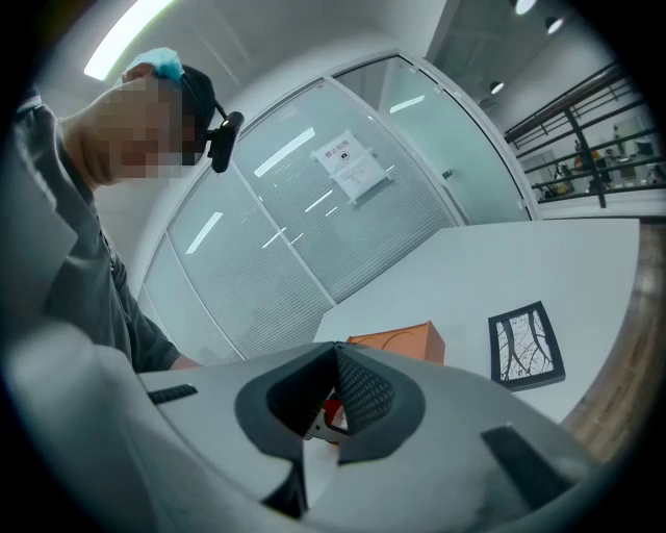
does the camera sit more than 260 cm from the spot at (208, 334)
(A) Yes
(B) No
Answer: B
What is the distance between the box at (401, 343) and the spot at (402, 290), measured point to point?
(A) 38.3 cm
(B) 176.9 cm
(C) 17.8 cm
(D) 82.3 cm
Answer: A
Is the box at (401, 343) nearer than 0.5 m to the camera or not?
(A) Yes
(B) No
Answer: A
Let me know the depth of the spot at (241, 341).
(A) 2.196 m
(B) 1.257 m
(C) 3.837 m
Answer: B
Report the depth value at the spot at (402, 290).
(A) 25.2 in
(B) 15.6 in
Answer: A
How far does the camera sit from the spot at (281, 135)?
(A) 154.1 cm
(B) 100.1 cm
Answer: B
